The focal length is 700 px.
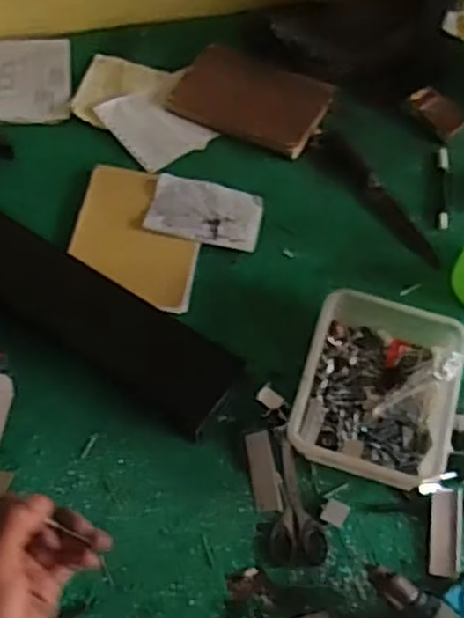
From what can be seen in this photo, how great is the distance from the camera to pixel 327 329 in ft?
2.849

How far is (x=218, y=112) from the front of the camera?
3.565ft

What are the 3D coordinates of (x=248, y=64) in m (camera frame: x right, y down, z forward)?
(0.019, -0.341, 1.107)

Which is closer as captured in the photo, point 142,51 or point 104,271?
point 104,271

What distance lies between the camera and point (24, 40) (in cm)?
116.9

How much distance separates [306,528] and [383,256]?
1.311 feet

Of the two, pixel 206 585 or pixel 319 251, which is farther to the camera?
pixel 319 251

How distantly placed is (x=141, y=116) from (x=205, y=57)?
0.133m

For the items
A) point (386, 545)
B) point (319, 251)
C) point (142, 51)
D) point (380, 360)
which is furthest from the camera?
point (142, 51)

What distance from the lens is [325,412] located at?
0.805 meters

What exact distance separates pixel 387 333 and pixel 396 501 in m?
0.210

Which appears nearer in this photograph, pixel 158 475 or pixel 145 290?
pixel 158 475

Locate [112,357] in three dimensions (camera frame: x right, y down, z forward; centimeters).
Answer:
(-14.2, 5.9, 82.3)

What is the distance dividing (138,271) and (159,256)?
0.037 meters

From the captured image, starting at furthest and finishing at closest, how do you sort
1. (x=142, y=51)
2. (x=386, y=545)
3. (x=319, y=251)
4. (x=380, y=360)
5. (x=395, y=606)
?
1. (x=142, y=51)
2. (x=319, y=251)
3. (x=380, y=360)
4. (x=386, y=545)
5. (x=395, y=606)

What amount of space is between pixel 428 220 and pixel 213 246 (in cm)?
30.5

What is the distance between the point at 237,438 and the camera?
2.621 feet

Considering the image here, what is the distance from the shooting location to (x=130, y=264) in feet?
3.006

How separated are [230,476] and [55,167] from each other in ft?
1.700

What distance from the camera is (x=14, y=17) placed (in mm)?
1166

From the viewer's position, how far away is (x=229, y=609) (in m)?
0.686

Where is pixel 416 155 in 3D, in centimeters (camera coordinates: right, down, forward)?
(26.0, -20.9, 110.1)

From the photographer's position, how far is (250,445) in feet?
2.613
